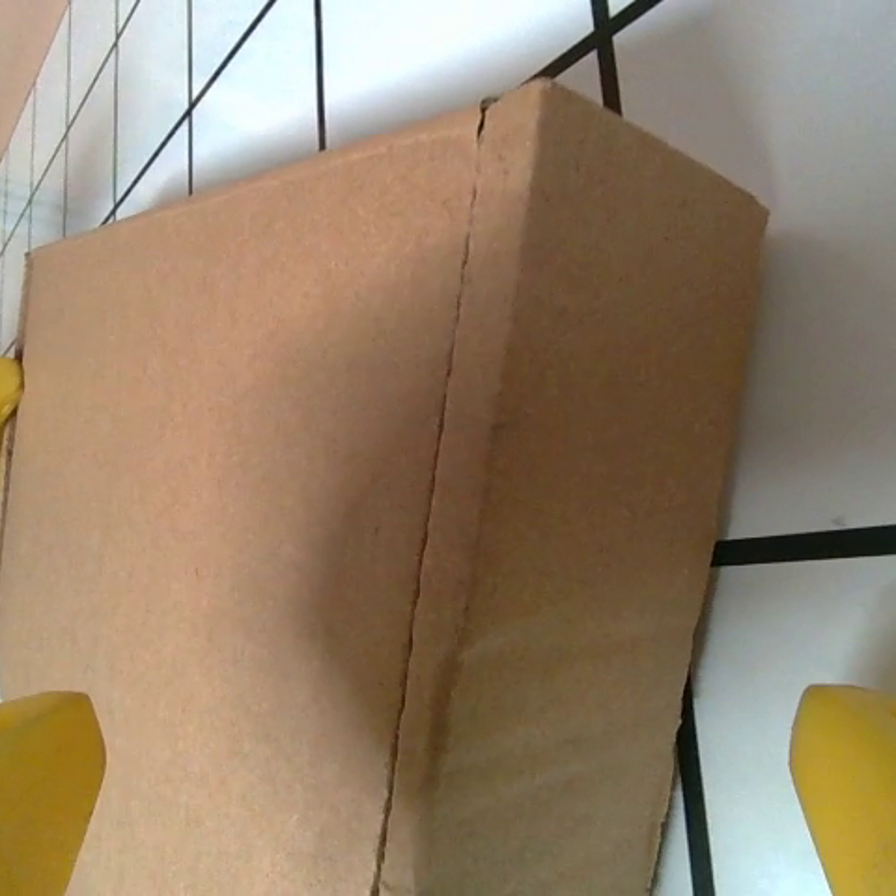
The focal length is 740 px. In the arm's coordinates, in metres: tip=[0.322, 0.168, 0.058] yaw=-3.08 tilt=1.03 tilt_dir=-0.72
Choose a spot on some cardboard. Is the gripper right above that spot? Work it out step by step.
Cardboard: pixel (378, 415)
Spot straight below the gripper: (445, 727)
Offset right in the picture ≈ -0.003 m
Offset up in the picture ≈ 0.039 m
Picture right, in the arm's axes = (cos(yaw), sin(yaw)) = (cos(-3.08), sin(-3.08)) = (-0.998, -0.062)
Picture up, in the arm's axes = (-sin(yaw), cos(yaw)) = (0.062, -0.998)
Move = offset right × picture right + offset up × picture up = -0.003 × (-0.998, -0.062) + 0.039 × (0.062, -0.998) = (0.005, -0.039) m
New position = tip + move = (0.322, 0.168) + (0.005, -0.039) = (0.327, 0.129) m
Distance to move = √(0.005² + (-0.039)²) = 0.039 m
Lined up (within 0.02 m)? 0.039 ≥ 0.02, so no
